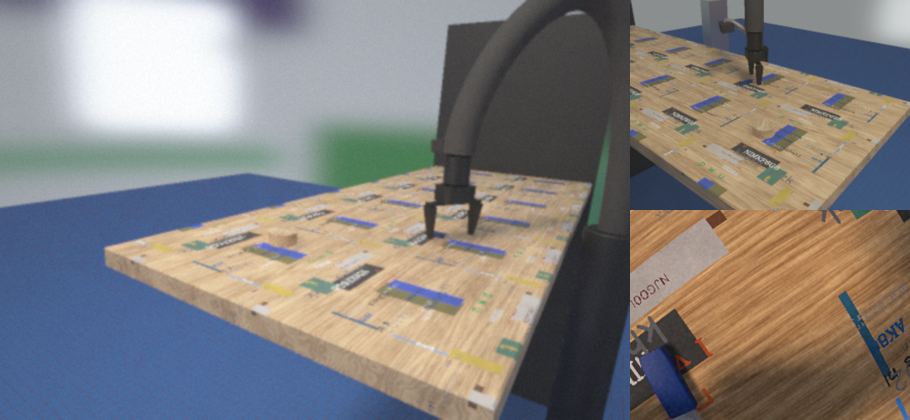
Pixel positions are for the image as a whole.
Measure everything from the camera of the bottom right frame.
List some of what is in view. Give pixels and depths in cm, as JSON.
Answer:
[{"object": "USB stick", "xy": [672, 389], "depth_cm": 13.0}]

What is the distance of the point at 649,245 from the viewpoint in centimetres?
13.1

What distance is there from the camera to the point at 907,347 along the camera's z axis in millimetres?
149

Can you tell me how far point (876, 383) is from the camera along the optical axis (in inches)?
5.82

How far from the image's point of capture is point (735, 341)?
139 mm

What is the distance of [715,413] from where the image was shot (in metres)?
0.140

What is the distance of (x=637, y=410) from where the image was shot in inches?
5.33
